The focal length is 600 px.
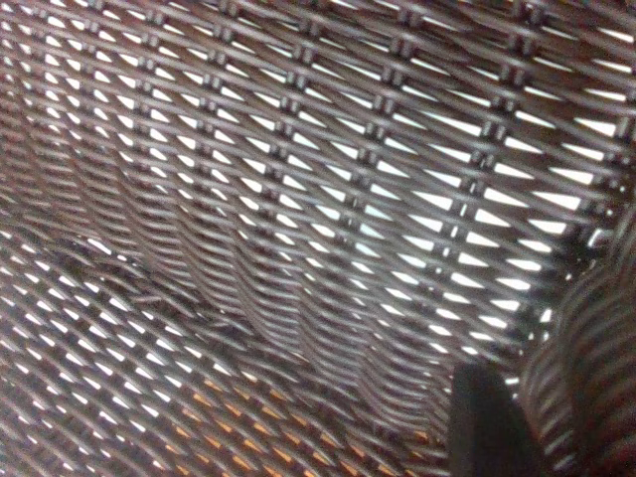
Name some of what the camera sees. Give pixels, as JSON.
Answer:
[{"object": "dark weave", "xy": [299, 199]}]

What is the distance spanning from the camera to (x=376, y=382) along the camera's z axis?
20.2 cm

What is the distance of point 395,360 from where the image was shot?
19.2 cm
